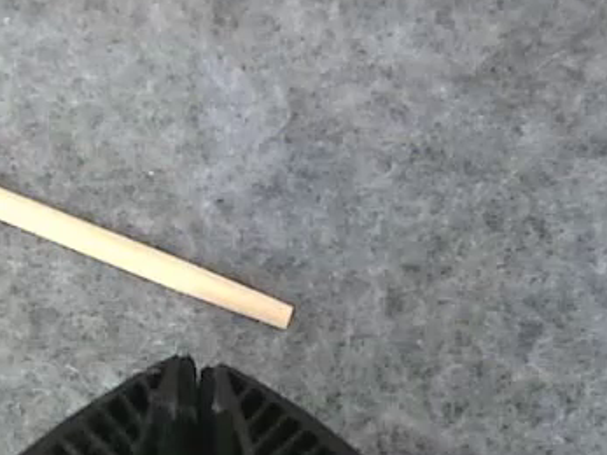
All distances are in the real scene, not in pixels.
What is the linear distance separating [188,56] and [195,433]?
7.3cm

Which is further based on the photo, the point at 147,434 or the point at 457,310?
the point at 457,310

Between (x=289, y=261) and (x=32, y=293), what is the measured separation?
48 mm

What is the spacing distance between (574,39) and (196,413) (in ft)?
0.33

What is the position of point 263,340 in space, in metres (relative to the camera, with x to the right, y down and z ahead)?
(-0.007, 0.021, 0.143)

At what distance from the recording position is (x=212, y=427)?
0.12m

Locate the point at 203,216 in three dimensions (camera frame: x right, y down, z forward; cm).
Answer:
(-1.9, -0.2, 14.7)

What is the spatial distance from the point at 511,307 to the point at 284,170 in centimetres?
4.9

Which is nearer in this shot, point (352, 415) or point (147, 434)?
point (147, 434)

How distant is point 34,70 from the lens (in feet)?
0.50

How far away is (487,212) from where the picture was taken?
14.9 centimetres

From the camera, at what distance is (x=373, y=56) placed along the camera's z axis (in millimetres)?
154

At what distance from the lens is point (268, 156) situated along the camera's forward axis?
0.15 meters

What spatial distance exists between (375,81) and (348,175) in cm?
1.9

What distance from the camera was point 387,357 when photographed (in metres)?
0.14

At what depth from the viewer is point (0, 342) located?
0.14m

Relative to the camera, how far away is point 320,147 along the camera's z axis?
15.0cm

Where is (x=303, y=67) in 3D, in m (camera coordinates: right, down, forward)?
(0.000, -0.031, 0.153)

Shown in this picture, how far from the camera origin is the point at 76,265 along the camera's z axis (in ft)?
0.47

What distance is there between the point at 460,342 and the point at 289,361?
3.1 cm

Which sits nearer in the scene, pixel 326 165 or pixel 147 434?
pixel 147 434
